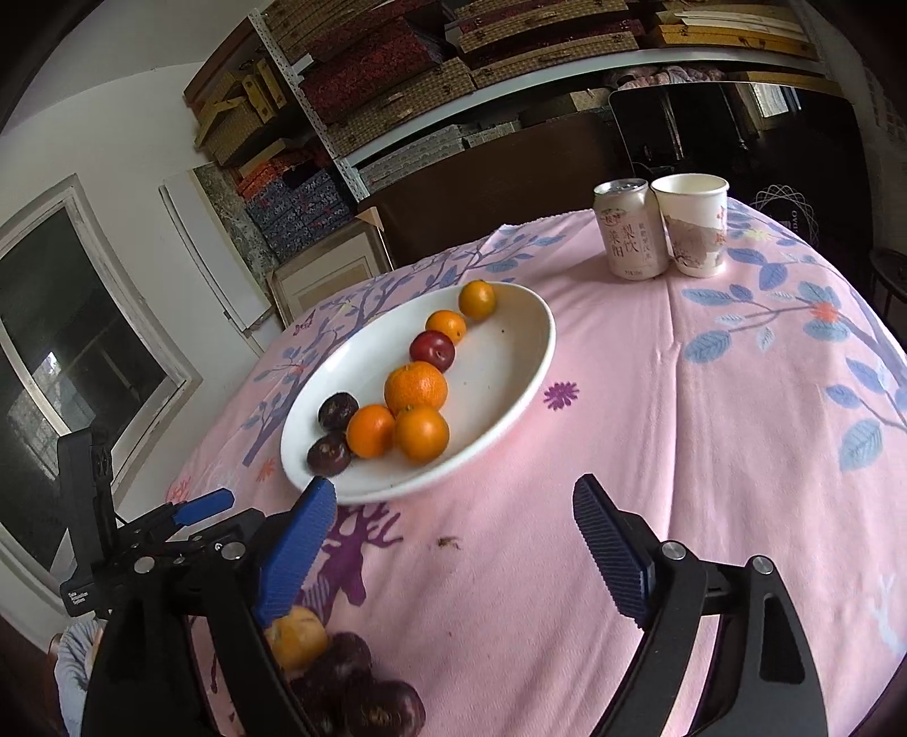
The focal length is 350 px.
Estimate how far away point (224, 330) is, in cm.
126.0
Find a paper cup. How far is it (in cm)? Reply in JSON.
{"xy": [691, 200], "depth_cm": 20.2}
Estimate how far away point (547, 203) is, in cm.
95.5
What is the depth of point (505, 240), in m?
0.500
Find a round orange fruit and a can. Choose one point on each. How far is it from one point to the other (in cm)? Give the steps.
Round orange fruit: at (420, 433), depth ≈ 21.4 cm
Can: at (628, 213), depth ≈ 25.1 cm
Difference across the image ≈ 24.9 cm
Depth difference = 25.1 − 21.4 = 3.7 cm
Total distance = √(difference across the image² + depth difference²) = √(24.9² + 3.7²) = 25.2 cm
